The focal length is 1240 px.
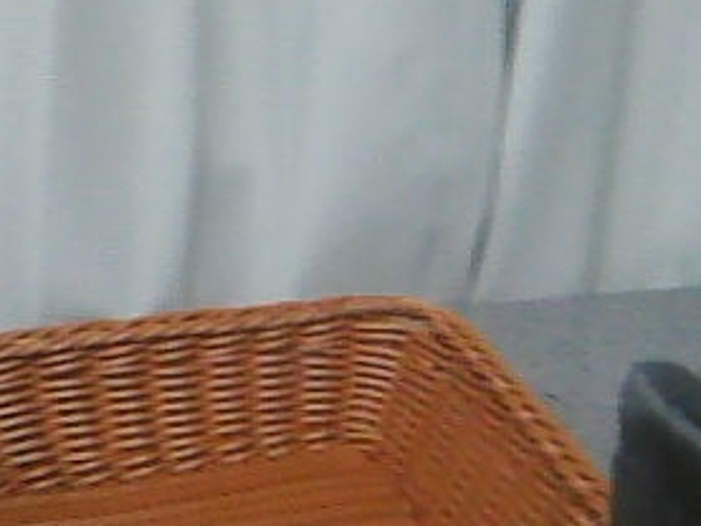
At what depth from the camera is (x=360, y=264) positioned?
677 millimetres

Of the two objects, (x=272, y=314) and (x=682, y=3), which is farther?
(x=682, y=3)

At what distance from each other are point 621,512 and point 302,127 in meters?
0.537

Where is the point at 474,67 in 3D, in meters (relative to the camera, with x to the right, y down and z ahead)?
(0.065, -0.102, 0.649)

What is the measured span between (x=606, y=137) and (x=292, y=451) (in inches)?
11.38

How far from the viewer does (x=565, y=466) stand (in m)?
0.442

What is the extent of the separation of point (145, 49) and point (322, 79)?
0.090 metres

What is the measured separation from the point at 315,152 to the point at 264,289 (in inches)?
3.64

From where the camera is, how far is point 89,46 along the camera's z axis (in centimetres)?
59.0

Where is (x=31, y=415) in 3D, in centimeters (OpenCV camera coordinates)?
(-12.7, 6.1, 49.7)

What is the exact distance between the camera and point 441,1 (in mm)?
621

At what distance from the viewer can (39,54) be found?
57.7 centimetres

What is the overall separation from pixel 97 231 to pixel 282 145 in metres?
0.107

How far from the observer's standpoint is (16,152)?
1.966 ft

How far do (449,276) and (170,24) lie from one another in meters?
0.215

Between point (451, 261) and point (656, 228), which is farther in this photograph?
point (656, 228)

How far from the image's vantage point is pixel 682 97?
28.73 inches

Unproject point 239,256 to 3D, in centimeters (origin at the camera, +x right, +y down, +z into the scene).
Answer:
(-6.1, -0.3, 68.2)

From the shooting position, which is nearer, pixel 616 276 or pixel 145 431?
pixel 145 431

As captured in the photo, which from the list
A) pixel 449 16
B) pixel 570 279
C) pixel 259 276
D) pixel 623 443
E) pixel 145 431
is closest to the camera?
pixel 623 443

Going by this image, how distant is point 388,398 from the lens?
54.2cm

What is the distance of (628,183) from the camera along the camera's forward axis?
2.448ft

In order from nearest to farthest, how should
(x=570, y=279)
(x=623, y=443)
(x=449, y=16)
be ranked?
1. (x=623, y=443)
2. (x=449, y=16)
3. (x=570, y=279)
